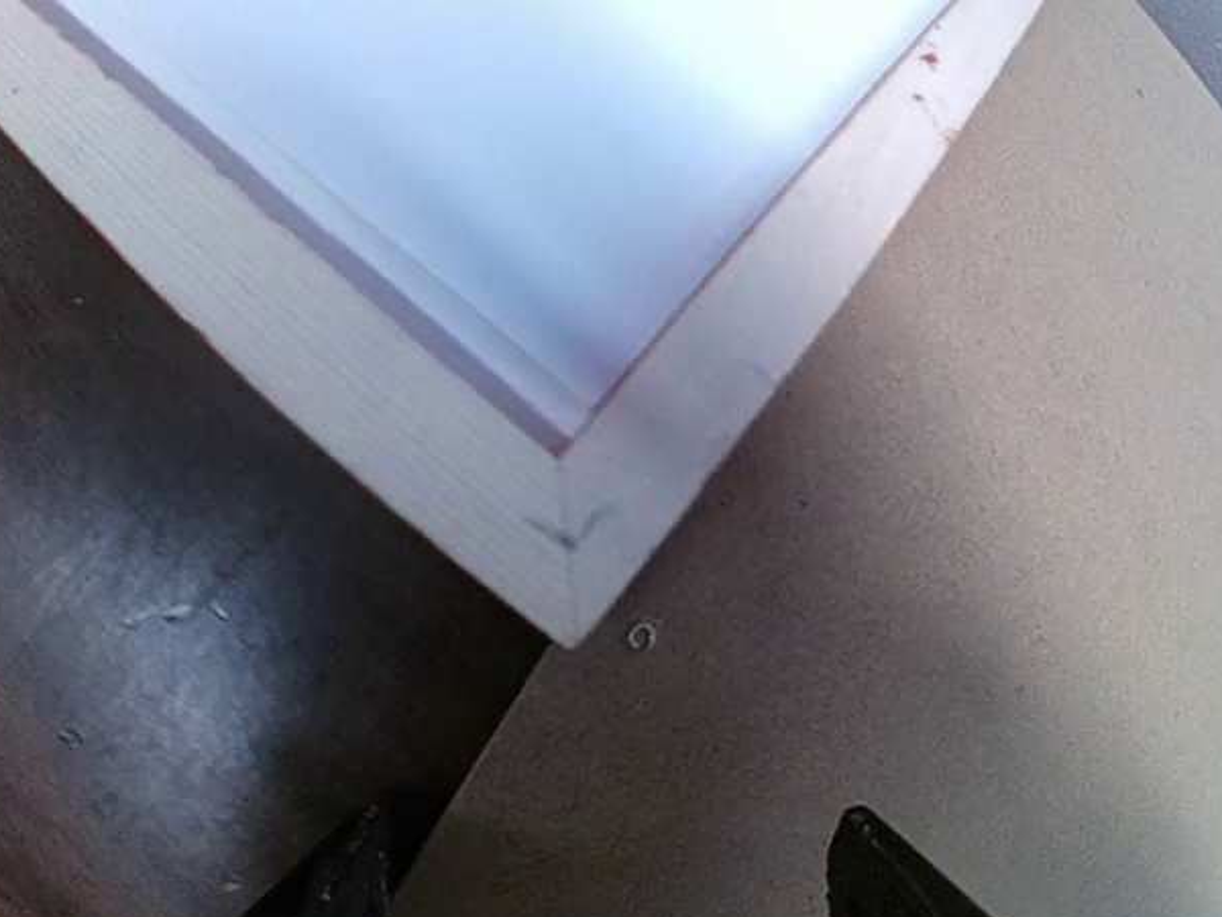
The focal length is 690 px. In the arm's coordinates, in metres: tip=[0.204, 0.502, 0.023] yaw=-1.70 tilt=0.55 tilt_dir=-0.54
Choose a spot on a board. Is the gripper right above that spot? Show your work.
Board: at (919, 612)
Going straight down, the gripper lands at: (605, 844)
Offset right in the picture ≈ 0.057 m
Offset up in the picture ≈ 0.033 m
Picture right, in the arm's axes = (cos(yaw), sin(yaw)) = (cos(-1.70), sin(-1.70)) = (-0.129, -0.992)
Picture up, in the arm's axes = (-sin(yaw), cos(yaw)) = (0.992, -0.129)
Move = offset right · picture right + offset up · picture up = 0.057 · (-0.129, -0.992) + 0.033 · (0.992, -0.129) = (0.025, -0.061) m
Target = tip + move = (0.204, 0.502) + (0.025, -0.061) = (0.229, 0.441) m
Distance to move = √(0.025² + (-0.061)²) = 0.066 m
Lined up (within 0.02 m)? 0.066 ≥ 0.02, so no
